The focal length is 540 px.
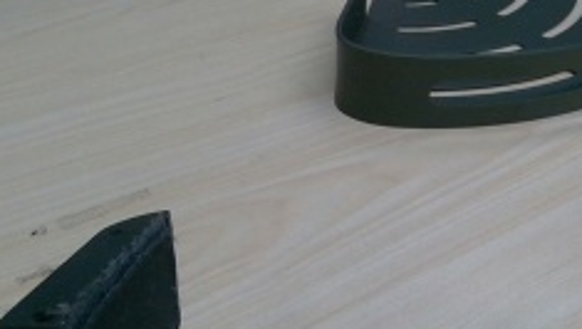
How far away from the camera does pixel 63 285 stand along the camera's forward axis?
0.072 m

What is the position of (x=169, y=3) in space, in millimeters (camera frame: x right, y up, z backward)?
(-86, 116, -407)

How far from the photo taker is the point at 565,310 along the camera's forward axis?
18.4 cm

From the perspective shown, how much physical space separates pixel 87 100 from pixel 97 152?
0.165ft

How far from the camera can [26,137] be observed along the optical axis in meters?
0.288

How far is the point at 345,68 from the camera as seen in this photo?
276 millimetres

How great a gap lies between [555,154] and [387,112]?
85 mm

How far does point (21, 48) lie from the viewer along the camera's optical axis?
364mm

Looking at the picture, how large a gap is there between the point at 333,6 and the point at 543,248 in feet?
0.813

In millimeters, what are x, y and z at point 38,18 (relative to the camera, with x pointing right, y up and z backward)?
(-175, 101, -398)

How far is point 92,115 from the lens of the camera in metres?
0.300

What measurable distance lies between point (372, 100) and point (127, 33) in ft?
0.618

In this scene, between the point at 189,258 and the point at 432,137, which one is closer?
the point at 189,258

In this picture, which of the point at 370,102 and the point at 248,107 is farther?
the point at 248,107

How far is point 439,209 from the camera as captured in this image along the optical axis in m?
0.228

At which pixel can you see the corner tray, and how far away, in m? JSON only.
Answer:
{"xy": [506, 97], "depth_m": 0.270}

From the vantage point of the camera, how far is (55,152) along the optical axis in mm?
277

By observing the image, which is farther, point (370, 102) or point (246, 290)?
point (370, 102)
